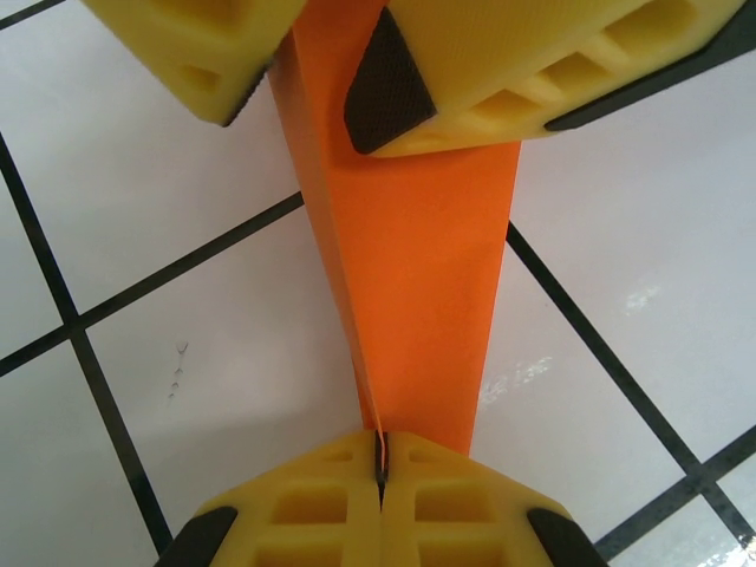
<question>I need to point straight at the orange sheet at (410, 229). How much left/right, how much up/down? Use cm. Number only. Use signs: + is left and up.</question>
<answer>[-0.6, +3.6]</answer>
<question>Teleop check — nudging the hand 1 cm forward, would it still be short of the orange sheet at (410, 229)? (Y/N)</question>
<answer>Y.</answer>
